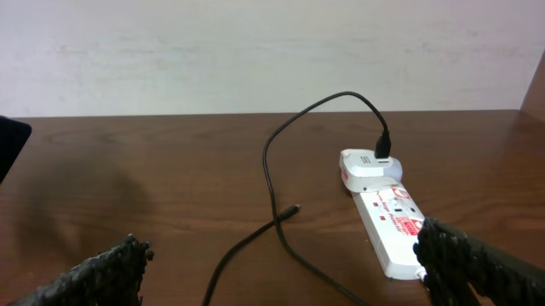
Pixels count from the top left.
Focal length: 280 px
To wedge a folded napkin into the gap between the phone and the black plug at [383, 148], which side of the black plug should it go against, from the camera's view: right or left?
left

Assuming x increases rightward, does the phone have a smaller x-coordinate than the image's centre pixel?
yes

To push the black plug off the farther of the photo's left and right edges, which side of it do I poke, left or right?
right

